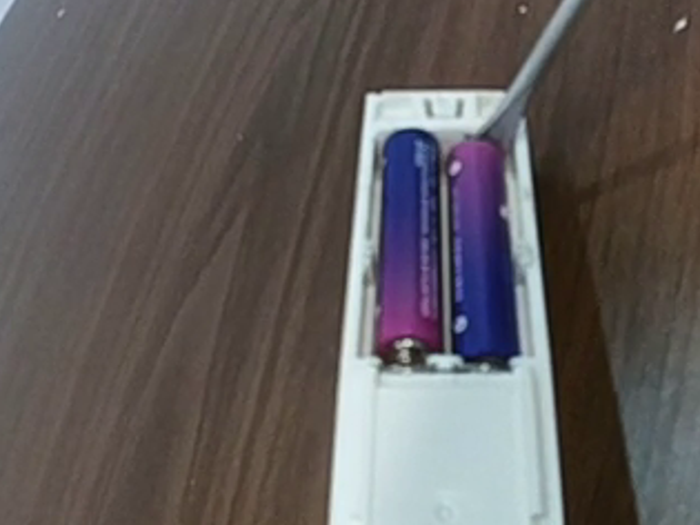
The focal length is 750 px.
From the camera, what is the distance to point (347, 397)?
0.324 feet

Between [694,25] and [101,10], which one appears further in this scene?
[101,10]

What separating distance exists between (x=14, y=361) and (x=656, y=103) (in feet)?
0.774

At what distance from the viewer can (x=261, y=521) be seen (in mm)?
153

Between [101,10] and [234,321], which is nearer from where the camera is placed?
[234,321]

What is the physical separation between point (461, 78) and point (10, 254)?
226mm

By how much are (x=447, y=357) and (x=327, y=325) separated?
0.218ft

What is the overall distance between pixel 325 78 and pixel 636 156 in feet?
0.336

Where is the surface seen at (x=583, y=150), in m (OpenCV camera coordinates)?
(0.046, -0.022, 0.141)

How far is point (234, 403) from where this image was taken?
174 millimetres

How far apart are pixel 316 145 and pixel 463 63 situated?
0.045 meters

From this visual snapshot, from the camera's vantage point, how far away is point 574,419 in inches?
4.69

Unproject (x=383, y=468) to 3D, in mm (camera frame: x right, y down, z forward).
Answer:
(4, 26, 91)

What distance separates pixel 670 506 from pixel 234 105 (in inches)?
7.07

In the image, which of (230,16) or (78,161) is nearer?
(230,16)

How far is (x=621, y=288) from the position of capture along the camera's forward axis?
12.4cm

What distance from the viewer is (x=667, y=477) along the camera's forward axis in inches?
4.12

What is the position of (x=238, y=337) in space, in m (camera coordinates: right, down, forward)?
(-0.028, 0.018, 0.183)

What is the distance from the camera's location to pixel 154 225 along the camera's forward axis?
0.766ft

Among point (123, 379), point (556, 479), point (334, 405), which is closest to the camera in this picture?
point (556, 479)

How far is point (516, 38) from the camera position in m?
0.166

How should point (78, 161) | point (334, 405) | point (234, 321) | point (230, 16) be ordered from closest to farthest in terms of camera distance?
point (334, 405) < point (234, 321) < point (230, 16) < point (78, 161)

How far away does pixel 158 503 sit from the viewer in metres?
0.177
